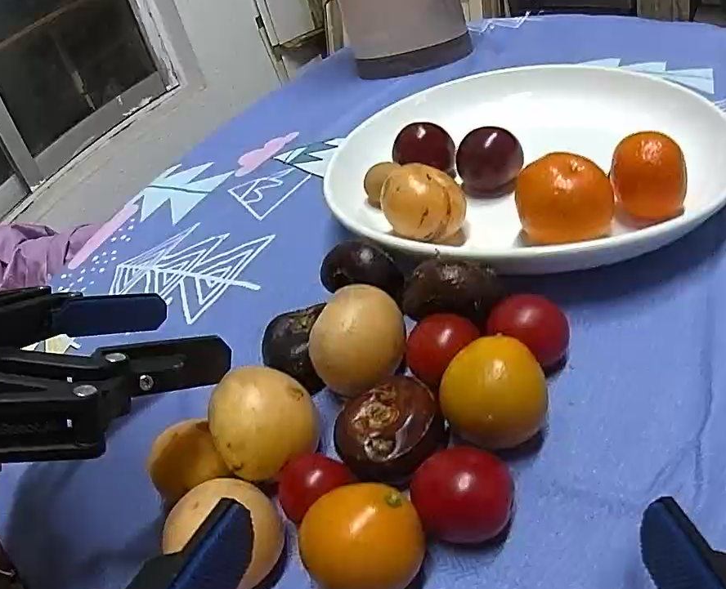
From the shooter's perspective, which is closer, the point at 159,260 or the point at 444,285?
the point at 444,285

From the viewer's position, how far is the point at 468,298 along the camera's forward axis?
19.3 cm

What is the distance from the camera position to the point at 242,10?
1462 mm

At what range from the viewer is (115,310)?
0.749 feet

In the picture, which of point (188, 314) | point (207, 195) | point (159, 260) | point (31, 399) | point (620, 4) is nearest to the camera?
point (31, 399)

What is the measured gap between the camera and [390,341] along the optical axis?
196 millimetres

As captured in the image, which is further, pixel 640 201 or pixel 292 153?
pixel 292 153

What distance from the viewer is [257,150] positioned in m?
0.52

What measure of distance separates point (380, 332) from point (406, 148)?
15.4 cm

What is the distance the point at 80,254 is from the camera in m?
0.46

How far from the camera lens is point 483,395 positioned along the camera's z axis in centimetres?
15.3

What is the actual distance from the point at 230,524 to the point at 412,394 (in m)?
0.09

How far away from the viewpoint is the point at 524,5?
1.32 m

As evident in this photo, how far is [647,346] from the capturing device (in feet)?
0.59

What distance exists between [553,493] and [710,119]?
0.26 m

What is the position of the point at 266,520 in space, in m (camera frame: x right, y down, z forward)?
(-0.035, 0.075, 0.157)

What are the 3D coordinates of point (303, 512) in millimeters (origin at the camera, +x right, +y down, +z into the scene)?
(-22, 72, 158)

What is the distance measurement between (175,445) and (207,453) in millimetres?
16

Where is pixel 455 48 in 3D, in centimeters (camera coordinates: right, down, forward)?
(10.5, -32.0, 58.4)

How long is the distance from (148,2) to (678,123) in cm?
157.2

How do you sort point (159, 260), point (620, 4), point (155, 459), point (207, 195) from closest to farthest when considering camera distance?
point (155, 459), point (159, 260), point (207, 195), point (620, 4)

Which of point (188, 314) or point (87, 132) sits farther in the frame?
point (87, 132)

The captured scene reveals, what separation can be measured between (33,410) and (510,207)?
249mm
